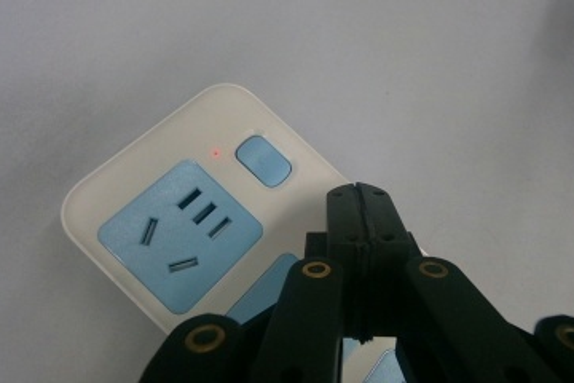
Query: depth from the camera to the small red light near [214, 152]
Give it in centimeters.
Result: 11.3 cm.
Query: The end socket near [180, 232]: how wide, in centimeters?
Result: 3.5 cm.
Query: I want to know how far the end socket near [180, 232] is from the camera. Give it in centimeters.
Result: 10.3 cm.
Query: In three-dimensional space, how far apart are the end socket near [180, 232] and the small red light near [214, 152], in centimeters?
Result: 2.8 cm.
